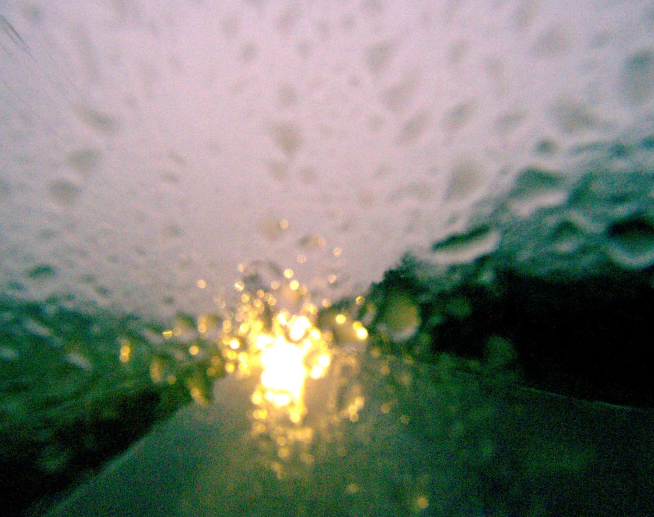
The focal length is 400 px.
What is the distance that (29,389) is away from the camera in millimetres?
19034

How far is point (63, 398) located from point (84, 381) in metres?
6.50

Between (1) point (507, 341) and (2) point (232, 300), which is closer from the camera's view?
(1) point (507, 341)

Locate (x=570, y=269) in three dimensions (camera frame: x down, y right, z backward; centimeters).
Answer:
(62, 936, -1669)

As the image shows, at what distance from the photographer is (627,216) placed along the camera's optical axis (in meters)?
16.4

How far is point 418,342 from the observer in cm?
2927

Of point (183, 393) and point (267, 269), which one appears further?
point (267, 269)

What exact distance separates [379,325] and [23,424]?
111 feet

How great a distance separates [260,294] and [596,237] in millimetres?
53783

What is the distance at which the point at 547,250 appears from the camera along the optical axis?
18.5 metres

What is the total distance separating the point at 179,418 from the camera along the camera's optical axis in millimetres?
7381

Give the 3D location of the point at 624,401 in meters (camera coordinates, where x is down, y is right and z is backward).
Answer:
(2.89, 5.87, -8.12)

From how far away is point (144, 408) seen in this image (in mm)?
8501

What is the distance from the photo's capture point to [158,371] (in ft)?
84.9

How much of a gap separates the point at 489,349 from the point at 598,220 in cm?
771

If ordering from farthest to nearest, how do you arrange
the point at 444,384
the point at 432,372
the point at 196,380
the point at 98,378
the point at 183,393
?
1. the point at 98,378
2. the point at 432,372
3. the point at 196,380
4. the point at 444,384
5. the point at 183,393

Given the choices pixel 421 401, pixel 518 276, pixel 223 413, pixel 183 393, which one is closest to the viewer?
pixel 223 413

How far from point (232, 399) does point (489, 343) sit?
15.1m

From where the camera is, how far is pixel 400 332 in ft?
113

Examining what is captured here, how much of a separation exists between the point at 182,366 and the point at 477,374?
23.9 meters

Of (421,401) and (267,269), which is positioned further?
(267,269)

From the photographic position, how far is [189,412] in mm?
7962

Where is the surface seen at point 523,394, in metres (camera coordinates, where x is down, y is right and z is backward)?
(3.21, 4.57, -9.35)
